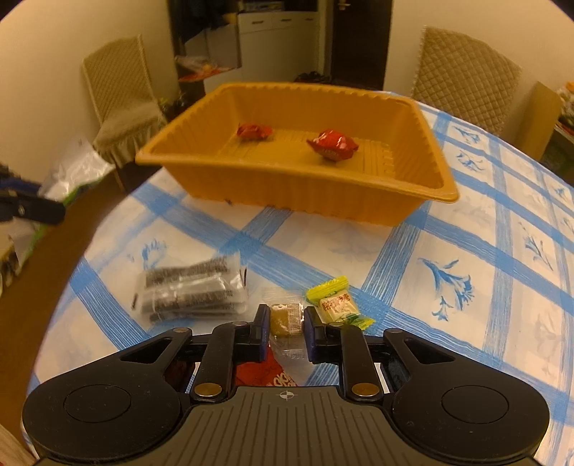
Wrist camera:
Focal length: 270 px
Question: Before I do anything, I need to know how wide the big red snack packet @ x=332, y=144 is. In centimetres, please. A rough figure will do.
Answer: 4 cm

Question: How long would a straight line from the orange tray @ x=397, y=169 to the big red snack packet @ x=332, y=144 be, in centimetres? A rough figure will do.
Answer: 8 cm

